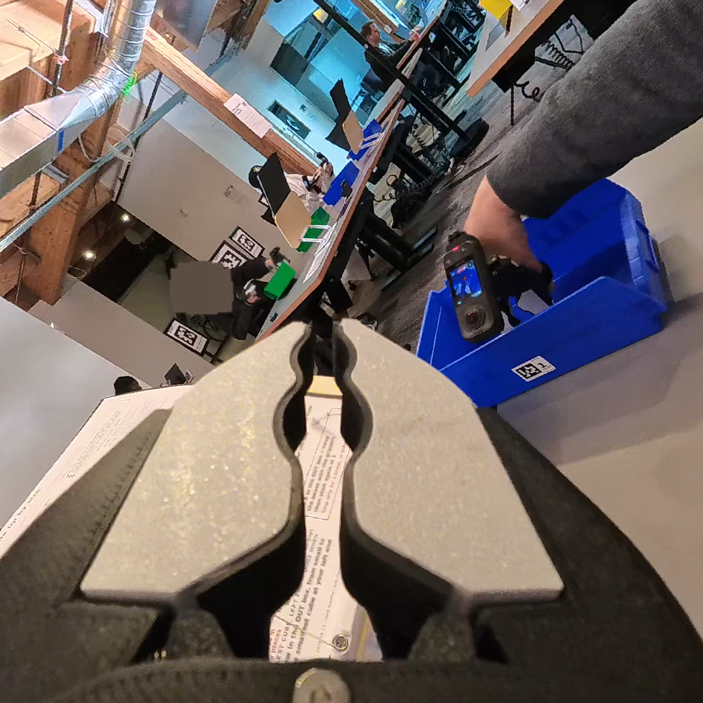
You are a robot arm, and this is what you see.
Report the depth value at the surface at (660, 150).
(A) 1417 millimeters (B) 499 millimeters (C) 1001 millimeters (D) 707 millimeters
(D) 707 millimeters
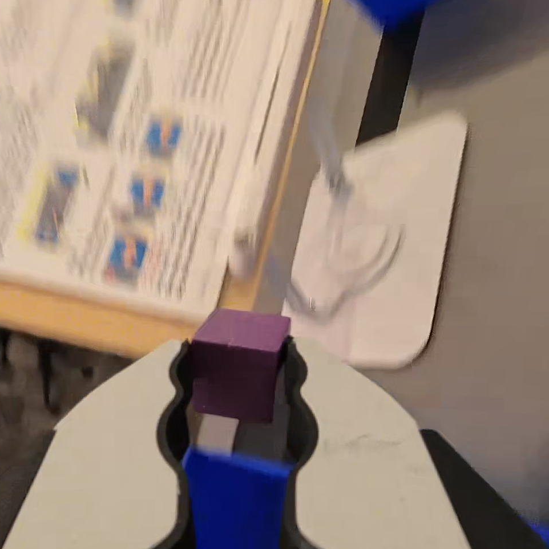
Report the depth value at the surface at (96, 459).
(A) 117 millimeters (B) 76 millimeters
(B) 76 millimeters
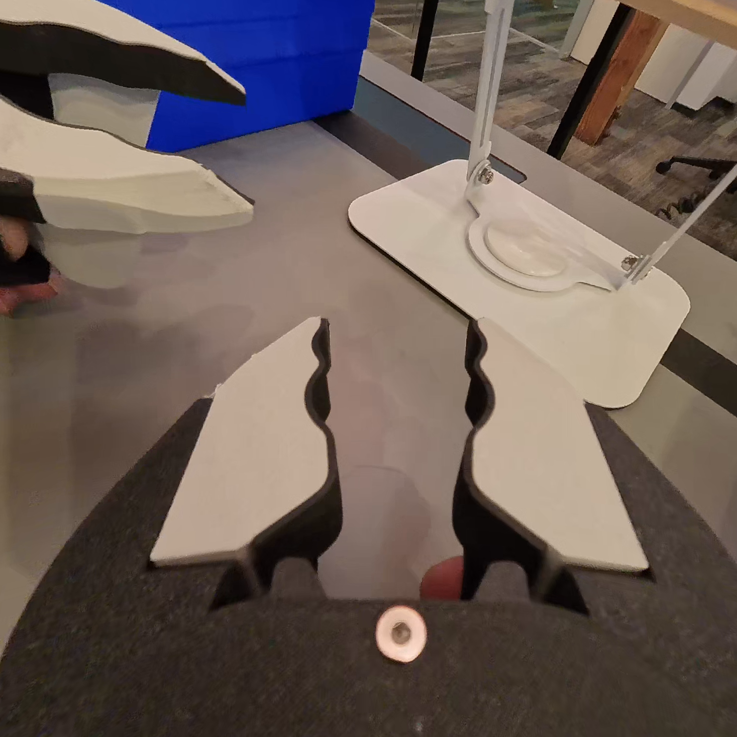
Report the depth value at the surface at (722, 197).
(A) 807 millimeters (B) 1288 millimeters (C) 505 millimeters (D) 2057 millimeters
(D) 2057 millimeters
